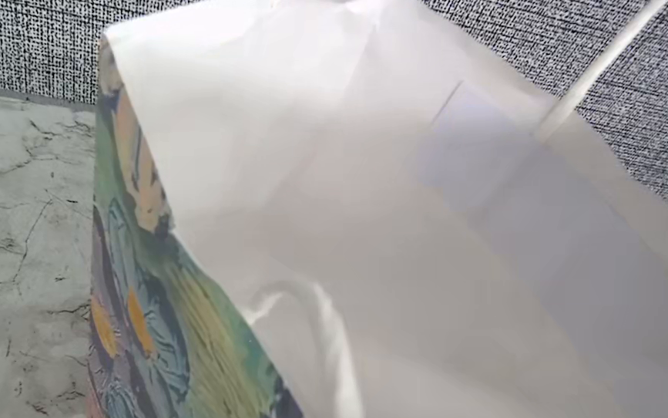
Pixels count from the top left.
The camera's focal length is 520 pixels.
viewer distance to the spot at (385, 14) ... 17.6 cm
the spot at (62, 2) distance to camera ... 42.5 cm
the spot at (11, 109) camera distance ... 42.5 cm
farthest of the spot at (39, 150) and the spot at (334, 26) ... the spot at (39, 150)
